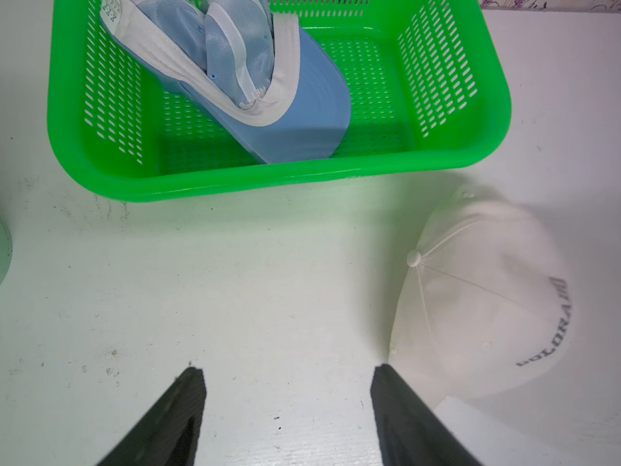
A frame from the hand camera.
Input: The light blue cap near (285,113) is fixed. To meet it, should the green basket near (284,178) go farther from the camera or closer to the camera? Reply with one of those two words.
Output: Farther
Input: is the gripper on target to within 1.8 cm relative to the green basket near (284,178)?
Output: No
